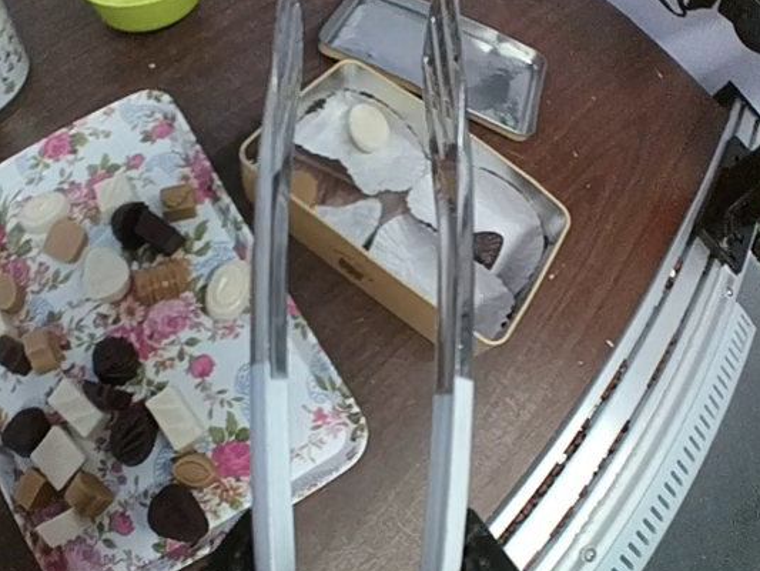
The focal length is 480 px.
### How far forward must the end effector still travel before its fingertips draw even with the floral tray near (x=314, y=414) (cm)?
15.4 centimetres

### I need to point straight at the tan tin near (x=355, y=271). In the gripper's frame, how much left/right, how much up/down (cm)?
left 0.2 centimetres / down 2.6 centimetres

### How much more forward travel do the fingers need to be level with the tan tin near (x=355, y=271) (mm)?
203 millimetres

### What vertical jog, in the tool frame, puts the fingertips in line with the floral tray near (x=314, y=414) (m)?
down 0.095 metres

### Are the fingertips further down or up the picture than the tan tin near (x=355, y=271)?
down

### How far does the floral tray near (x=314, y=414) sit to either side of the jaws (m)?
left 0.025 metres

